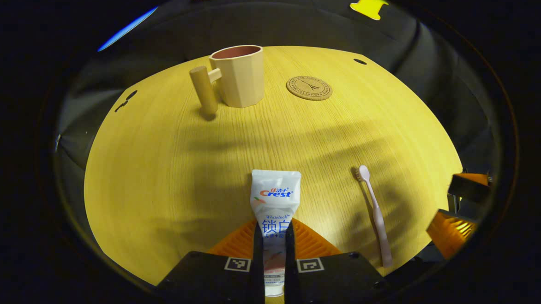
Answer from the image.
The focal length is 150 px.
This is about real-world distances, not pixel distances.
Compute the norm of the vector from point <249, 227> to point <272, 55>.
478 mm

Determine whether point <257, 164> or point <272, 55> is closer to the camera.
point <257, 164>

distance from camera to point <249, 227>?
116 mm

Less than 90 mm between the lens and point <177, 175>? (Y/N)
N

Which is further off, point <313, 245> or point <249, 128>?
point <249, 128>

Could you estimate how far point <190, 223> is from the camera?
141 mm

